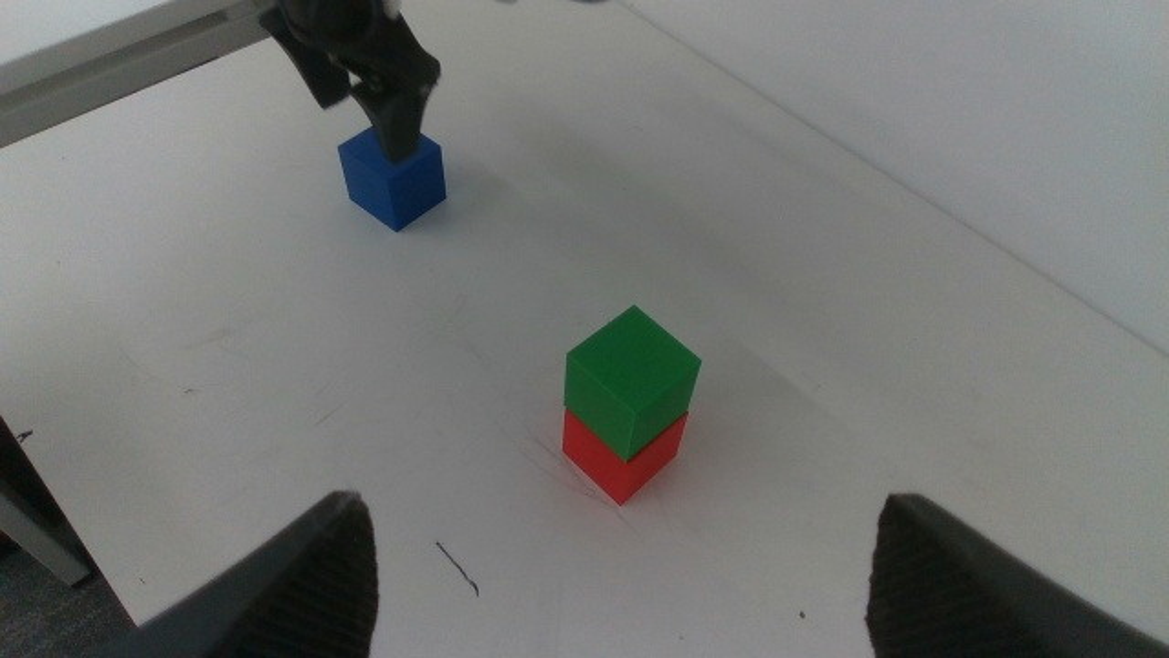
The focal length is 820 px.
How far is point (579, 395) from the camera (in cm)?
43.8
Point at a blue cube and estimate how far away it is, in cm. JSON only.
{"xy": [395, 191], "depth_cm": 57.2}
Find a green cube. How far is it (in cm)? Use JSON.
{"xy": [631, 377], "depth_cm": 41.1}
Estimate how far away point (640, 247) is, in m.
0.60
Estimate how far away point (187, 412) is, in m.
0.50
